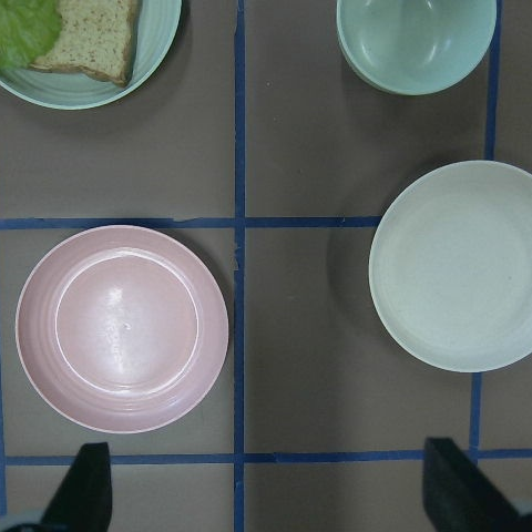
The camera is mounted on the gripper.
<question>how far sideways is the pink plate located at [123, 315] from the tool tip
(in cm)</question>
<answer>Around 11.4 cm left.</answer>
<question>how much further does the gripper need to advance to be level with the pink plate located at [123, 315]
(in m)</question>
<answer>0.344 m ahead.</answer>
